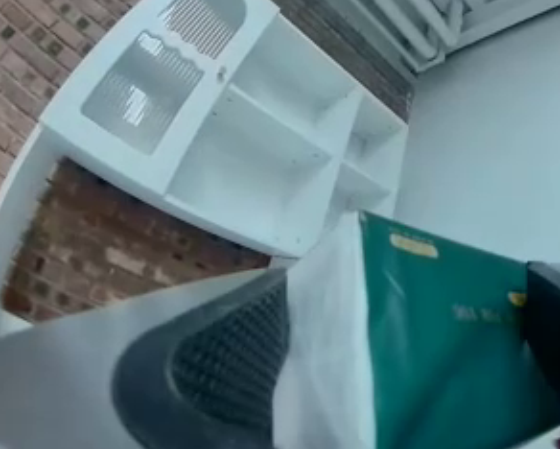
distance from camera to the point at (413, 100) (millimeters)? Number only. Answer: 1687
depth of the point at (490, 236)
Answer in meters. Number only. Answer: 0.985
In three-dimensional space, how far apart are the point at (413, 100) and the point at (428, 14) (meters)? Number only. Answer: 0.669
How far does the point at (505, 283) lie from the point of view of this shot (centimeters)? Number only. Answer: 7.6
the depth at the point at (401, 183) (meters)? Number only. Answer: 1.524
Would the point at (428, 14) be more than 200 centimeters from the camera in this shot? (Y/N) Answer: N
